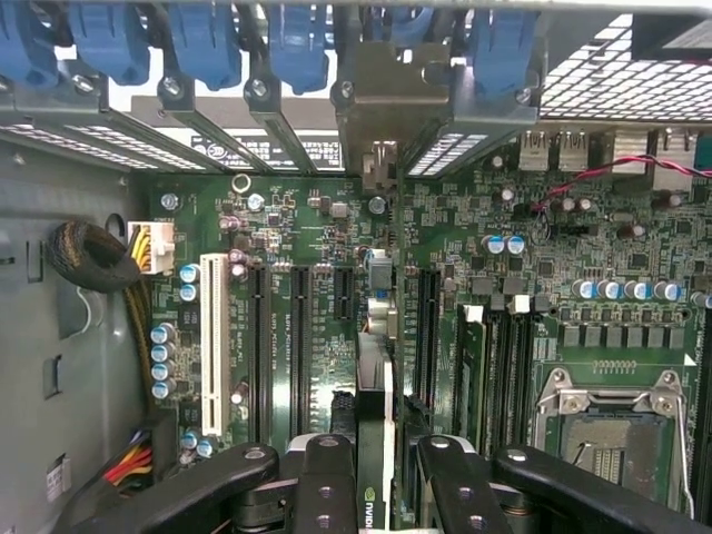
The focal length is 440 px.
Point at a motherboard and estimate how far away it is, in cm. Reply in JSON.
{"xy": [545, 328], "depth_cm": 21.6}
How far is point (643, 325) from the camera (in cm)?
21.5
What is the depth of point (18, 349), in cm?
14.2
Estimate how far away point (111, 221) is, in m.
0.193
